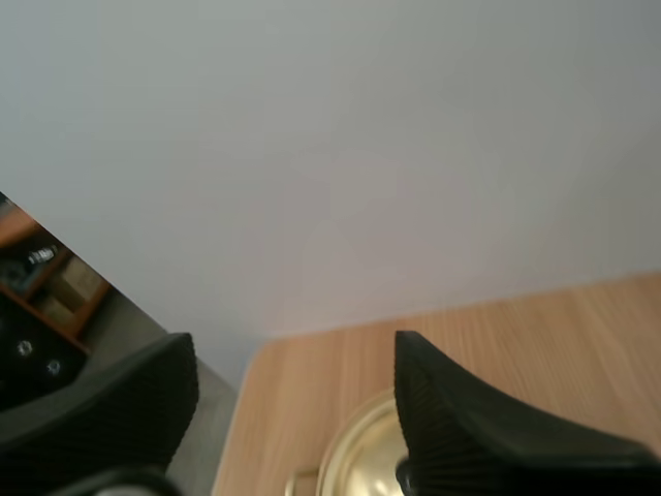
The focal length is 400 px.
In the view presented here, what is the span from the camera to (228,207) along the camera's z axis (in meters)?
0.414

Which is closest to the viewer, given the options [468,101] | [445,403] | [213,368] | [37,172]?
[445,403]

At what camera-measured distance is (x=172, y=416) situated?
106mm

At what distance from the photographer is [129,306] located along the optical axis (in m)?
1.965

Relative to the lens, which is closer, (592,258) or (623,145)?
(623,145)

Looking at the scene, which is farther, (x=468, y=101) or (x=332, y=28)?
(x=468, y=101)

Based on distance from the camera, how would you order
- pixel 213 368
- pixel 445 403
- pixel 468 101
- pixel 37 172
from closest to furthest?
1. pixel 445 403
2. pixel 468 101
3. pixel 37 172
4. pixel 213 368

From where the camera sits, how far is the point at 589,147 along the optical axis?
13.54 inches

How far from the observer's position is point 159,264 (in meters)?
0.485

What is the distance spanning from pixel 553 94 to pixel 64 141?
42.5cm

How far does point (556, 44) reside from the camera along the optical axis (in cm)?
28.9

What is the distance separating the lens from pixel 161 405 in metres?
0.101

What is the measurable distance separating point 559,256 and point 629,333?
10.0 cm

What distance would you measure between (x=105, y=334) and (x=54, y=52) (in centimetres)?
187.6

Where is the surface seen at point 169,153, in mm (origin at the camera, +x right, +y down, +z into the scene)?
(-155, -87, 370)

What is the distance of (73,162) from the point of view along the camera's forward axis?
383 millimetres

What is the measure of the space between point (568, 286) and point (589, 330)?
0.056 metres

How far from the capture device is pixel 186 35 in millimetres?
296

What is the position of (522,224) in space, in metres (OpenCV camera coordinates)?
(0.188, -0.023, 0.409)

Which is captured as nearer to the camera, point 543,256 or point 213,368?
point 543,256

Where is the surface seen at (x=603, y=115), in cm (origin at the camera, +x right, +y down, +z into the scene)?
(21.6, -10.7, 32.3)

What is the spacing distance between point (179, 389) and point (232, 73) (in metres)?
0.273

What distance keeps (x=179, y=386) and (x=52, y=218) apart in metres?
0.436
